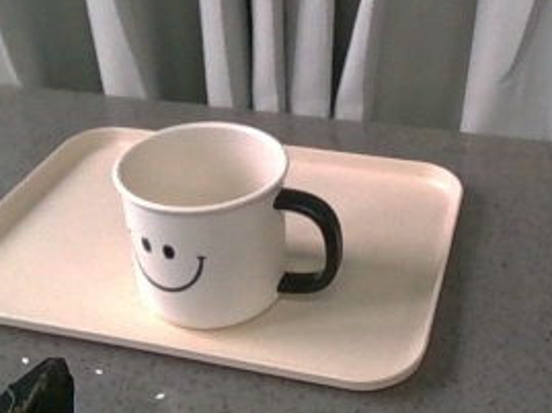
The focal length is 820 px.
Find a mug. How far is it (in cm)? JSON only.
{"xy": [187, 255], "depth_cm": 42.7}
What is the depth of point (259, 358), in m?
0.445
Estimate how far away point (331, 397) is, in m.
0.423
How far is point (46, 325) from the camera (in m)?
0.456
